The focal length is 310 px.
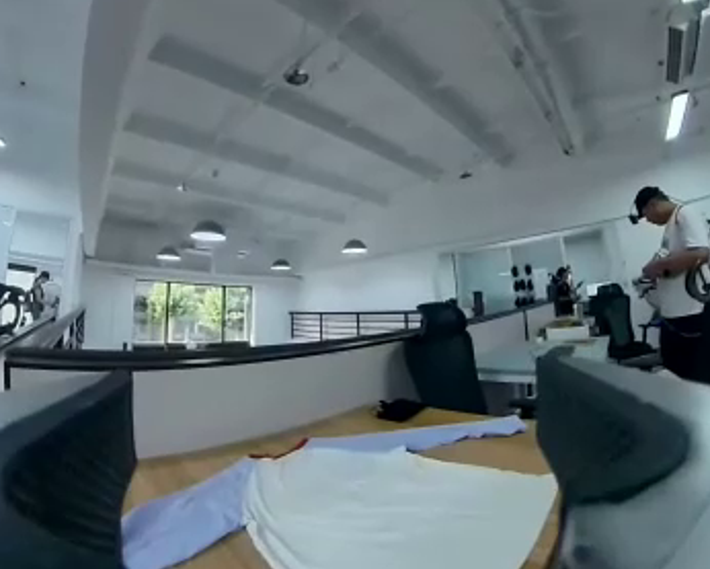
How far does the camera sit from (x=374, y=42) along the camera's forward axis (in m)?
2.478

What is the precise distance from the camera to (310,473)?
708 millimetres

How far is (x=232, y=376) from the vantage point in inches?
34.60

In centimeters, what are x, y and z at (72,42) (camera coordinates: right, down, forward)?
(-286.5, -228.3, 179.4)

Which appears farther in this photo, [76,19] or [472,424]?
[76,19]

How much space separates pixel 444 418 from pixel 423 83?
138.22 inches

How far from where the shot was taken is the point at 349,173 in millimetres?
5687

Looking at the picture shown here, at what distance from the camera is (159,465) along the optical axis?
0.661 metres

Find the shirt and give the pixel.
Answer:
[390,535]

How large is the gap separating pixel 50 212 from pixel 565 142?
314.80 inches

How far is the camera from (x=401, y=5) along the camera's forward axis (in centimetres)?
202.2

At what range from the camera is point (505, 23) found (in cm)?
185.7

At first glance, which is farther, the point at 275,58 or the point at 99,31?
the point at 275,58

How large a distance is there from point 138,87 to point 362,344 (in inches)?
155.23

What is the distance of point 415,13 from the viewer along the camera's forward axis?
6.933 ft

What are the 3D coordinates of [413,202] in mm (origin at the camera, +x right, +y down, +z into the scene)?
(1261, -1718, 6369)

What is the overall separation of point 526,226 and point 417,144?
94.67 inches

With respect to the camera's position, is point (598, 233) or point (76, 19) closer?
point (76, 19)
